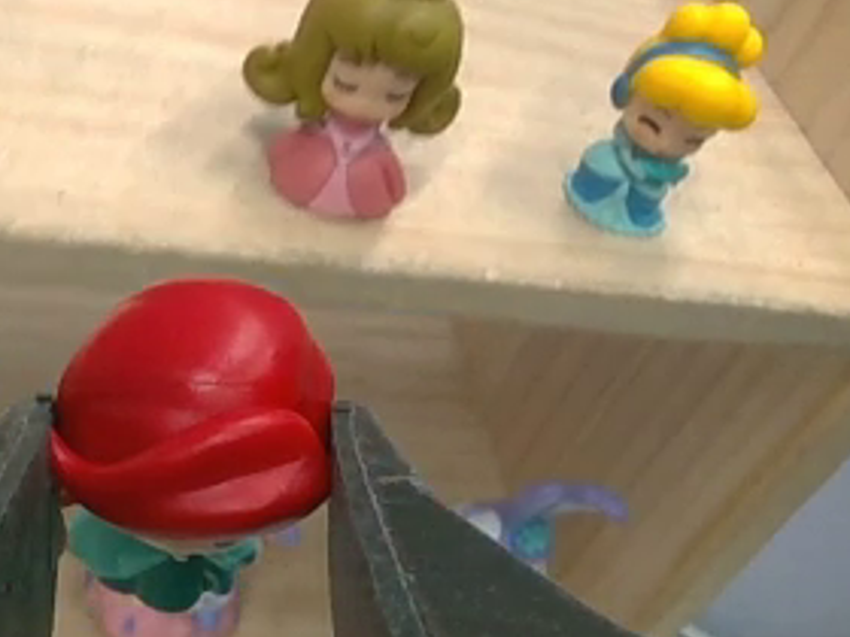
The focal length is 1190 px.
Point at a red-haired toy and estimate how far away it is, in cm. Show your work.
Position in the image: (195, 401)
Endpoints: (94, 334), (274, 528)
Apparent span = √((274 - 94)² + (528 - 334)²) = 265 px
Real span ≈ 3.1 cm
Depth = focal length × real span / apparent span = 1190 × 3.1 / 265 = 13.9 cm
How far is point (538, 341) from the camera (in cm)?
49.7
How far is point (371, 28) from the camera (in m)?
0.243
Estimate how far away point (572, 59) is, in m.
0.349
